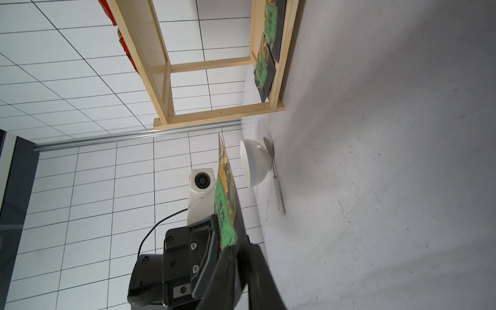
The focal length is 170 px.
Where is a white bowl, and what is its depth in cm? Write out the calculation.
Position in the image: (255, 157)
Opposite edges: (252, 140), (260, 182)
Span in pixels = √((260 - 252)² + (182 - 140)²) = 43 px
Real span ≈ 10.1 cm
Distance = focal length × real span / span in pixels = 170 × 10.1 / 43 = 39.9 cm
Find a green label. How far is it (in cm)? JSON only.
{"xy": [271, 26], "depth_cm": 26.0}
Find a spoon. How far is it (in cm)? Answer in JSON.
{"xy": [266, 140], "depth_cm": 43.7}
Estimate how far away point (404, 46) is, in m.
0.114
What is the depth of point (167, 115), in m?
0.292
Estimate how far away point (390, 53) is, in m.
0.122
